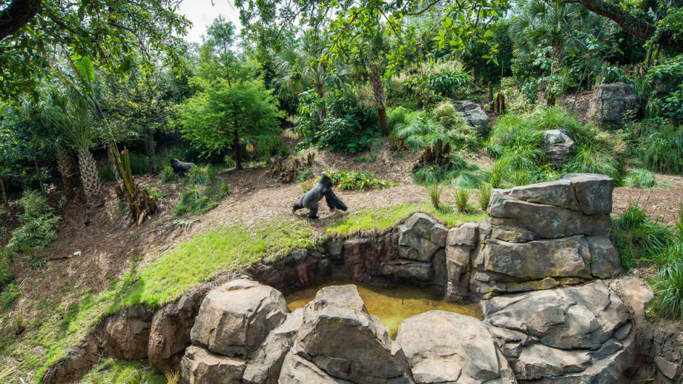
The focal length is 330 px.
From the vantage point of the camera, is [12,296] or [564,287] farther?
[12,296]

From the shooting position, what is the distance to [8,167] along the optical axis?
31.7 feet

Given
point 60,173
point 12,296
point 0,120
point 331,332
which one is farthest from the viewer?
point 60,173

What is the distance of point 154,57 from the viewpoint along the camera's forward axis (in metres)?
5.14

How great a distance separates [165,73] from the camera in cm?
1309

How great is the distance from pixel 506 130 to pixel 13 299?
12301 mm

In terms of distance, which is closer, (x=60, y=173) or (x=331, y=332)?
(x=331, y=332)

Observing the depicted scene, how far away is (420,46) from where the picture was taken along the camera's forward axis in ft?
14.6

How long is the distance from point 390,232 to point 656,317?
11.7ft

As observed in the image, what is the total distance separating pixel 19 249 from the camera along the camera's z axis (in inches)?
294

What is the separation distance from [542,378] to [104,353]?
6.23 metres

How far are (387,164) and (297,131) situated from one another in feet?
14.2

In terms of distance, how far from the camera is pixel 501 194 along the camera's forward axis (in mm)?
5140

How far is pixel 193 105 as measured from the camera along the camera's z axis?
33.9 ft

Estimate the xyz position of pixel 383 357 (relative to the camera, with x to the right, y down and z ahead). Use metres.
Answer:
(0.45, 1.79, 3.58)

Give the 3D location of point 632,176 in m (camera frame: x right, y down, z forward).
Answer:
(6.75, -0.38, 7.72)

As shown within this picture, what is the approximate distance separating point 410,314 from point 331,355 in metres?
1.97

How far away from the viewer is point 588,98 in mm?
11451

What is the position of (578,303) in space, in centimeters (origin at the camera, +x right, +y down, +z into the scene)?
(293, 138, 414)

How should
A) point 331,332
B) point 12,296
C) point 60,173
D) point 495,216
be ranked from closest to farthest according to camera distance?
point 331,332, point 495,216, point 12,296, point 60,173

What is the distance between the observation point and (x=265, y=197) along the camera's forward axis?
8.39m

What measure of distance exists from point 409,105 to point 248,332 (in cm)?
1073

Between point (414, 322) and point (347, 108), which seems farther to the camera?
point (347, 108)
